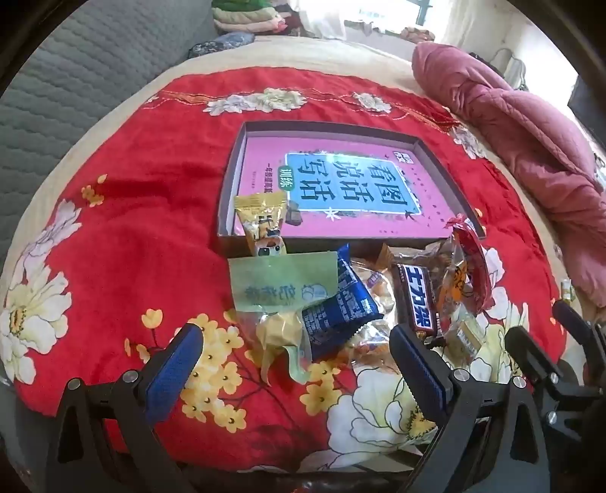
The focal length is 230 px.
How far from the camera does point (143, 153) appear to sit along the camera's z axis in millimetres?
272

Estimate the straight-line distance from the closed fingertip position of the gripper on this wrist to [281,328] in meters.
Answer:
0.023

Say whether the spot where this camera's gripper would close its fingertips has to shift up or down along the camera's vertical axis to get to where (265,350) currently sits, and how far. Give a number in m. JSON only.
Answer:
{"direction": "down", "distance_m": 0.026}

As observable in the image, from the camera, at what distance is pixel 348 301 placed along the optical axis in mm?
152

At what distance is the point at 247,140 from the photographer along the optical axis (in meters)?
0.314

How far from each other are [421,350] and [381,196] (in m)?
0.229

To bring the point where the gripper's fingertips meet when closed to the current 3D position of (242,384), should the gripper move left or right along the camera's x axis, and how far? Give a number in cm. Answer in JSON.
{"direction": "left", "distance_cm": 3.9}

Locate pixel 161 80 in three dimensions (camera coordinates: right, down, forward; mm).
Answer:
(-459, -598, 507)

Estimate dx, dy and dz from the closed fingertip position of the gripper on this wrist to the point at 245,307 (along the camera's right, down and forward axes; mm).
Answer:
(-39, 1, 39)

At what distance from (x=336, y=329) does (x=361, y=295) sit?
1.12 inches

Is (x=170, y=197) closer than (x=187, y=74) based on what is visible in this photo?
Yes

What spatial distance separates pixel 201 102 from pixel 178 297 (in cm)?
43.3

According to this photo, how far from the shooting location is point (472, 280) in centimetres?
19.6

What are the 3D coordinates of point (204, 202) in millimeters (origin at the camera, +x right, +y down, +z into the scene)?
(-105, -64, 242)

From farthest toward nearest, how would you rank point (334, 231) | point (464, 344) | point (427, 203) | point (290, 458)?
point (427, 203)
point (334, 231)
point (464, 344)
point (290, 458)

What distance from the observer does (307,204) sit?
252 millimetres

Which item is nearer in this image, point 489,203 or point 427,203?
point 427,203

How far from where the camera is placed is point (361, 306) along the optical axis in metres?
0.146

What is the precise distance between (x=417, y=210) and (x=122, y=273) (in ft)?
1.122

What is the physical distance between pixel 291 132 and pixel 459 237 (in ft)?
0.904

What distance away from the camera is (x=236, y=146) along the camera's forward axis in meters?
0.265

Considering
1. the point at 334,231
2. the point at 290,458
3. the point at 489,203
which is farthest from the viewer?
the point at 489,203

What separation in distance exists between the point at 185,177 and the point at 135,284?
148 millimetres

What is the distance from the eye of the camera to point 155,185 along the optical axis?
244 mm

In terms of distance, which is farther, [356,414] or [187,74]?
[187,74]

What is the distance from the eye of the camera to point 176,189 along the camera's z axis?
0.249m

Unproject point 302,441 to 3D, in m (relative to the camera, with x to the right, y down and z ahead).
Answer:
(0.003, 0.128, 0.128)
